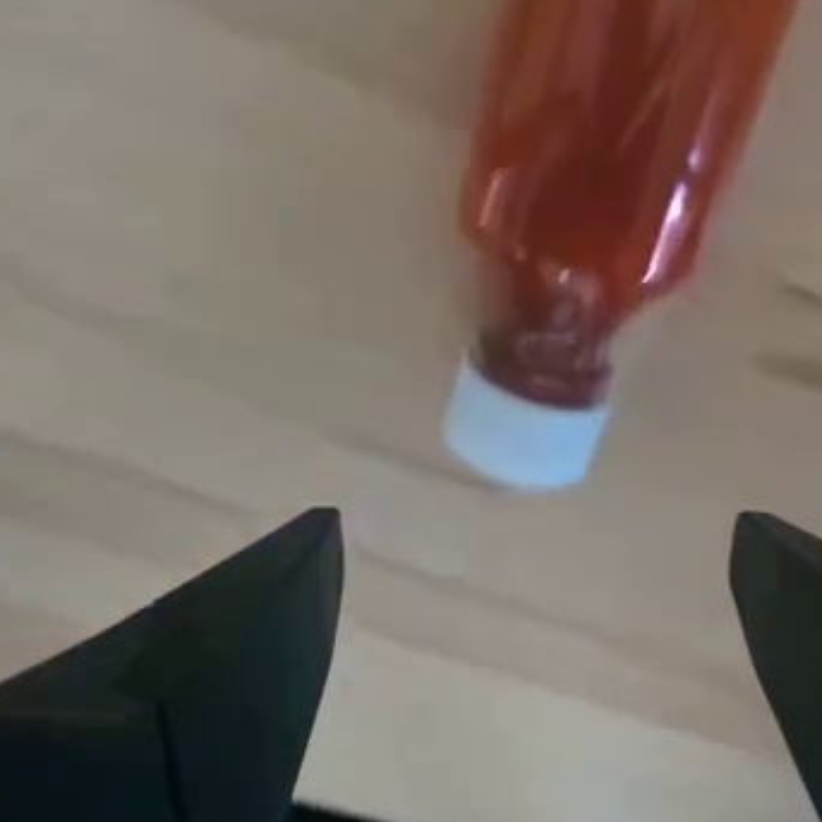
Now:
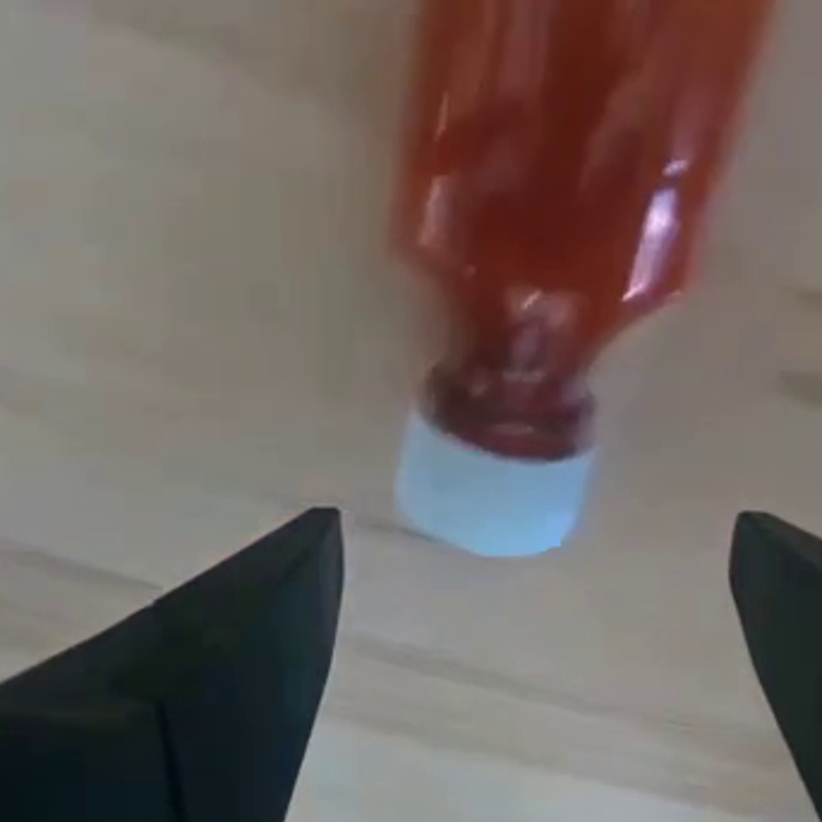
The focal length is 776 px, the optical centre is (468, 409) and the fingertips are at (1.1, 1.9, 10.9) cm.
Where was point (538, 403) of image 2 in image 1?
[567, 362]
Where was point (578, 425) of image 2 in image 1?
[598, 384]
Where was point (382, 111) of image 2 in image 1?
[459, 112]
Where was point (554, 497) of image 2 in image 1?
[575, 441]
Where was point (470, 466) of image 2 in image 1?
[508, 410]
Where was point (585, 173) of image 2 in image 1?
[620, 169]
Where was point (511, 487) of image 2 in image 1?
[540, 430]
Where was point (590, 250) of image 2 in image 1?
[618, 236]
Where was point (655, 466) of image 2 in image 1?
[658, 422]
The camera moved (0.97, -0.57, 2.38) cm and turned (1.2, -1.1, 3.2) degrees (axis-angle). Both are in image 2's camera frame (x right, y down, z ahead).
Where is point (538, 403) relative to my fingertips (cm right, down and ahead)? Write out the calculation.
In image 1: (567, 362)
Lens distortion: small
Corrected for the turn = (567, 362) rotated by (-1.2, 1.1, -3.2) degrees = (580, 372)
Disparity in x = 580 - 538 = 42 px
Pixels from centre = 580 - 468 = 112 px
Depth = (focal length * move right - pixels from centre * move ahead) / disparity = (776 * 0.97 - 112 * 2.38) / 42 = (752.72 - 266.56) / 42 = 486.16 / 42 = 11.6 cm
Right of the camera = (x - centre x) * depth / focal length = (538 - 468) * 11.6 / 776 = 1.0 cm
Down from the camera = (y - centre y) * depth / focal length = (403 - 409) * 11.6 / 776 = -0.1 cm
From the fingertips = (right, down, depth) - fingertips = (1.0, -0.1, 11.6) - (1.1, 1.9, 10.9) = (-0.1, -2.0, 0.7) cm
Between the fingers? maybe
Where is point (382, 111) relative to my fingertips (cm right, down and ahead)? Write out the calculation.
In image 1: (459, 112)
Lens distortion: small
Corrected for the turn = (459, 112) rotated by (-1.2, 1.1, -3.2) degrees = (458, 131)
Disparity in x = 458 - 382 = 76 px
Pixels from centre = 458 - 468 = -10 px
Depth = (focal length * move right - pixels from centre * move ahead) / disparity = (776 * 0.97 - (-10) * 2.38) / 76 = (752.72 - (-23.8)) / 76 = 776.52 / 76 = 10.2 cm
Right of the camera = (x - centre x) * depth / focal length = (382 - 468) * 10.2 / 776 = -1.1 cm
Down from the camera = (y - centre y) * depth / focal length = (111 - 409) * 10.2 / 776 = -3.9 cm
From the fingertips = (right, down, depth) - fingertips = (-1.1, -3.9, 10.2) - (1.1, 1.9, 10.9) = (-2.2, -5.8, -0.7) cm
Between the fingers? no
